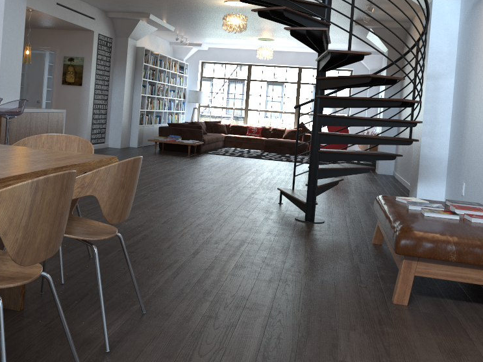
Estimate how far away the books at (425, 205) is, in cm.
432.7
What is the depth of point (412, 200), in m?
4.63
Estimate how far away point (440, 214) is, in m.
4.04
